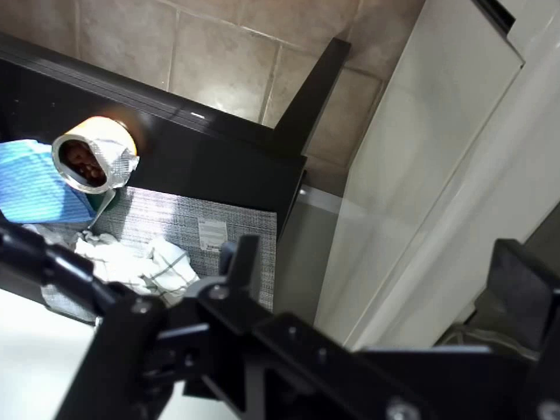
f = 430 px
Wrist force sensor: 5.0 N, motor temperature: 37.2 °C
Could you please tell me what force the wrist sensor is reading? The wrist force sensor is reading 5.0 N.
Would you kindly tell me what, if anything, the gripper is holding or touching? The gripper doesn't appear to be holding anything.
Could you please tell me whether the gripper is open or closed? It looks open.
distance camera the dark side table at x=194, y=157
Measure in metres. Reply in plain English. About 0.600 metres from the camera.
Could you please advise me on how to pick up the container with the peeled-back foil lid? Grip it gently around its sides and keep it upright so that the contents don't spill.
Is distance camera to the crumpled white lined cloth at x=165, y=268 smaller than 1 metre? Yes
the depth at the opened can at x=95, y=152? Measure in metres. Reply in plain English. 0.575 metres.
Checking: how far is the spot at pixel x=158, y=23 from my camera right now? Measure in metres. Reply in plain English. Approximately 1.254 metres.
